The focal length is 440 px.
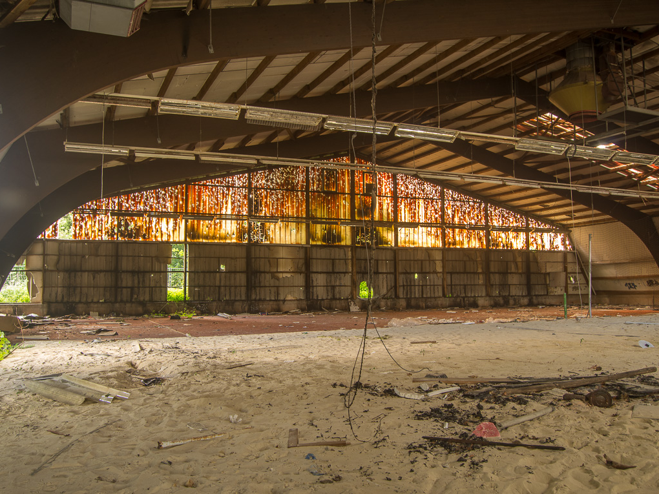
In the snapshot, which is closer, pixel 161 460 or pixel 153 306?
pixel 161 460

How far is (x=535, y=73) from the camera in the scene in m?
12.8

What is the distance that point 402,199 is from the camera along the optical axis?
22.3 m

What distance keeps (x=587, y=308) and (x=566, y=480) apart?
2377 cm

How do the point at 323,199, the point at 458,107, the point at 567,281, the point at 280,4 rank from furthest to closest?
the point at 567,281
the point at 323,199
the point at 458,107
the point at 280,4

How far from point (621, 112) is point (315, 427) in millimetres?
9489

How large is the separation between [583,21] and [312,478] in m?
9.74

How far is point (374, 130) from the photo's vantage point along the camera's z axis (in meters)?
5.85

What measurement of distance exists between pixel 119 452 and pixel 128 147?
7723 millimetres

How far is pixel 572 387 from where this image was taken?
5.48 meters

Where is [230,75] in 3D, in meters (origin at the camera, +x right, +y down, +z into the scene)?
(-2.14, -3.71, 9.37)

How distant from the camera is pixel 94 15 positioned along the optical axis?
15.1 feet

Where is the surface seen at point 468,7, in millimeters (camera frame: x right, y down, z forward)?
(2495, -4322, 7916)

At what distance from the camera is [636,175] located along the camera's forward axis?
19.1m

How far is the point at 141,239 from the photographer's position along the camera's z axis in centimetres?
1831

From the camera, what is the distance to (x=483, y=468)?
11.3ft

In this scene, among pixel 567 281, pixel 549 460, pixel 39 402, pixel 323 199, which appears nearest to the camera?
pixel 549 460

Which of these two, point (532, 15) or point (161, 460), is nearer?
point (161, 460)

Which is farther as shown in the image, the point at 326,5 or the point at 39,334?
the point at 39,334

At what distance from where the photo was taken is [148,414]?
191 inches

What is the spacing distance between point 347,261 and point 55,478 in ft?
61.1

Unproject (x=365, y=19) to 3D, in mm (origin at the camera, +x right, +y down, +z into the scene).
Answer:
(603, -3848, 7382)

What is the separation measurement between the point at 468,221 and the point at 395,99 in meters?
12.6
